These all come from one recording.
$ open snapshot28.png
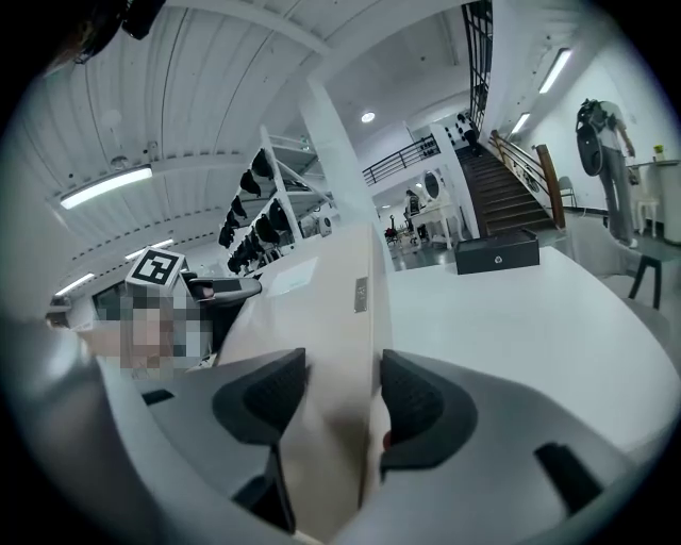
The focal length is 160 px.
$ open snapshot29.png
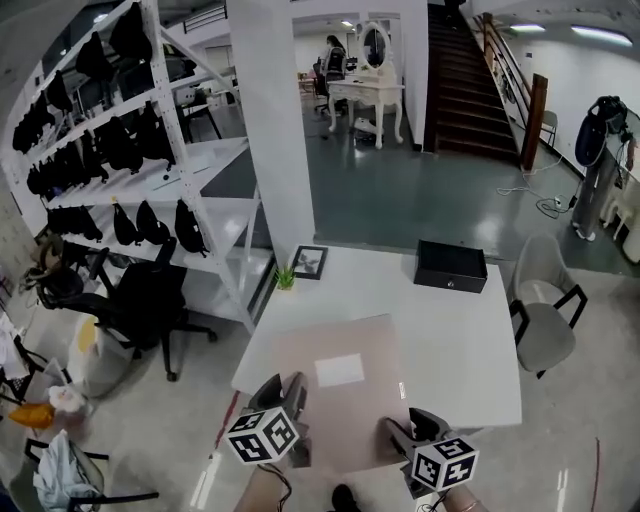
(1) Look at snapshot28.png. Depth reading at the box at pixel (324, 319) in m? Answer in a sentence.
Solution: Relative to the camera, the box at pixel (324, 319) sits at a depth of 0.121 metres.
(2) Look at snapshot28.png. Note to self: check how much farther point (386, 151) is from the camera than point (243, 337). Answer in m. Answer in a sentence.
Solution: The additional distance from the camera to point (386, 151), beyond point (243, 337), is 5.212 metres.
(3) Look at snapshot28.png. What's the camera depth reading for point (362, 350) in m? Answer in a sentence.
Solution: In camera coordinates, point (362, 350) has a depth of 0.098 metres.
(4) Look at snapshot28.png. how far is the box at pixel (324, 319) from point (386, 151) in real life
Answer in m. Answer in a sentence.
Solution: From point (386, 151) to the box at pixel (324, 319) it is 7.311 metres.
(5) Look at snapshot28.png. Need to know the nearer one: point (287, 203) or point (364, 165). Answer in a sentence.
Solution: Of point (287, 203) and point (364, 165), the shallower in depth is point (287, 203).
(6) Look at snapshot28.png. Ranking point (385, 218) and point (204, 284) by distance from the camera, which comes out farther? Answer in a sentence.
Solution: Comparing how far point (385, 218) and point (204, 284) are from the camera, the farther is point (385, 218).
